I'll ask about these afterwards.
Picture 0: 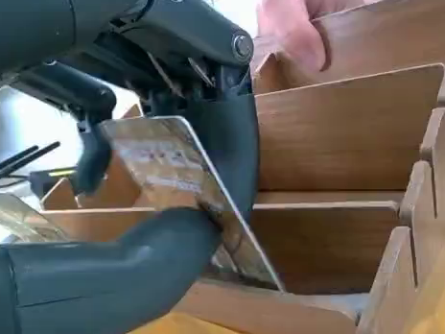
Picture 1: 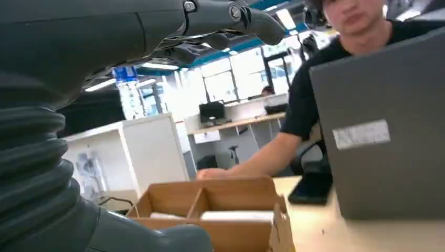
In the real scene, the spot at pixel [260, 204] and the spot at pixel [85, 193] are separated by 88.0 centimeters, point to point.
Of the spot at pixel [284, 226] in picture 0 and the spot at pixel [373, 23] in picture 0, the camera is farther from the spot at pixel [373, 23] in picture 0.
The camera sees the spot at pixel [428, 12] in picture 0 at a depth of 18.1 centimeters.
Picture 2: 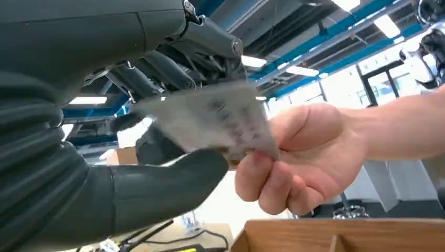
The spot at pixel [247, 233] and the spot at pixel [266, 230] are 2.4 centimeters apart.
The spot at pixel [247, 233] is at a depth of 22.6 centimeters.
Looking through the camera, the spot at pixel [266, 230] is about 21.2 centimeters away.
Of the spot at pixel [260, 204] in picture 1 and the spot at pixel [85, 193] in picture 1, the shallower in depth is the spot at pixel [260, 204] in picture 1.
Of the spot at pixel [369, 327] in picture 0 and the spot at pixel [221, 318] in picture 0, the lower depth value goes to the spot at pixel [369, 327] in picture 0.
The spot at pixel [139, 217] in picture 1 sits 30.5 centimeters from the camera.
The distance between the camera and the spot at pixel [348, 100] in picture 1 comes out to 29.1 centimeters.
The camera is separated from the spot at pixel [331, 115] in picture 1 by 30.5 centimeters.
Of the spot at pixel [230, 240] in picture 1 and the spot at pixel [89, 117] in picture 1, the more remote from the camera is the spot at pixel [89, 117] in picture 1.
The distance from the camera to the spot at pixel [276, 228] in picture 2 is 20.5 centimeters.
